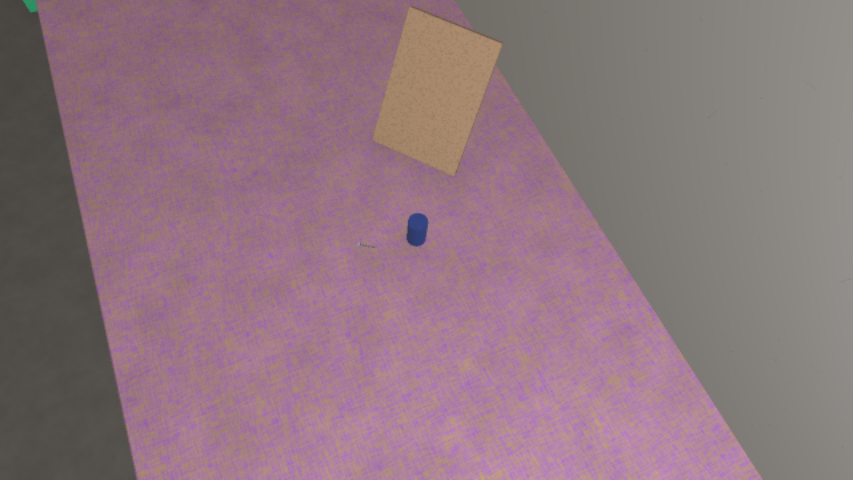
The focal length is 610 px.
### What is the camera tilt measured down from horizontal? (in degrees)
Approx. 61°

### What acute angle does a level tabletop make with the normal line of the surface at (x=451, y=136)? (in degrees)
Approx. 32°

